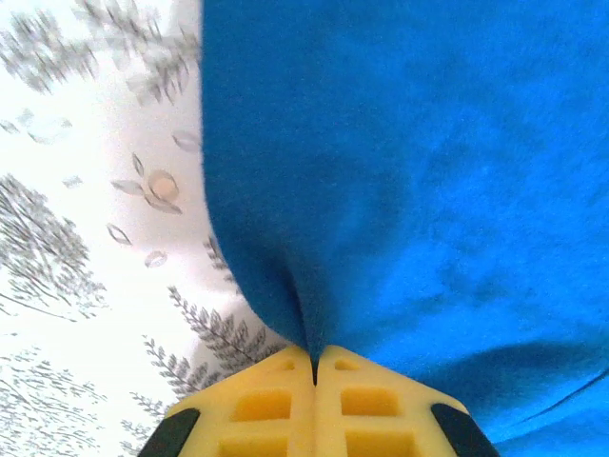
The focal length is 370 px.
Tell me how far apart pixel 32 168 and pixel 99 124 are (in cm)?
2.3

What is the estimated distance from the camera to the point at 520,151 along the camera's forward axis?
10.6 centimetres

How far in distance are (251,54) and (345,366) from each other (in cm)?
7.9

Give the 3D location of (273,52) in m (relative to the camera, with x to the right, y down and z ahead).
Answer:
(-0.009, -0.045, 0.094)

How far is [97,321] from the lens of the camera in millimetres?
111

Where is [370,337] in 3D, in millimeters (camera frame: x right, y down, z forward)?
(19, 33, 114)

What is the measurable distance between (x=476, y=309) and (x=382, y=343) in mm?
32

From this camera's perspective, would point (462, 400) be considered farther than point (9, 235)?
Yes

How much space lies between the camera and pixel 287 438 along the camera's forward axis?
57mm

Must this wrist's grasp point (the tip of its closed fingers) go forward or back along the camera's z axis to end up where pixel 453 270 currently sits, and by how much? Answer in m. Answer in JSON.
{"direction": "forward", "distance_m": 0.019}

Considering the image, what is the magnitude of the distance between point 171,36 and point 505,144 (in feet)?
0.31

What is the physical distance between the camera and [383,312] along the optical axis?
0.11 meters

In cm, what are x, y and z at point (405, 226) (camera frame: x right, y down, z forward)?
(2.9, -0.1, 10.8)

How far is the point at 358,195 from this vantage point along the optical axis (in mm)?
105

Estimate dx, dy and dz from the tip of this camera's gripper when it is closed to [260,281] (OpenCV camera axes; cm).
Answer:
(-1.6, -1.9, 1.6)

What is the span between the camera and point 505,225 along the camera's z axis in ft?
0.36

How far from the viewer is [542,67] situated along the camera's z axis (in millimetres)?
100

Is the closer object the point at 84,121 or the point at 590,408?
the point at 84,121

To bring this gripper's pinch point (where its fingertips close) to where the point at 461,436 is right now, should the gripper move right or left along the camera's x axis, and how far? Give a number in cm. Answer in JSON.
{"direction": "right", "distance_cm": 2.2}

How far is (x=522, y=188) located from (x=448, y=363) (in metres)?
0.06

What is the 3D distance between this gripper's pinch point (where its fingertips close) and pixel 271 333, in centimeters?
2.5

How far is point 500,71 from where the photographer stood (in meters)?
0.10

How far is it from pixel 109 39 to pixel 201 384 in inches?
4.03

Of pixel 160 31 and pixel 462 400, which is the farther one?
pixel 462 400

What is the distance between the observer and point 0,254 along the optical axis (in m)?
0.10
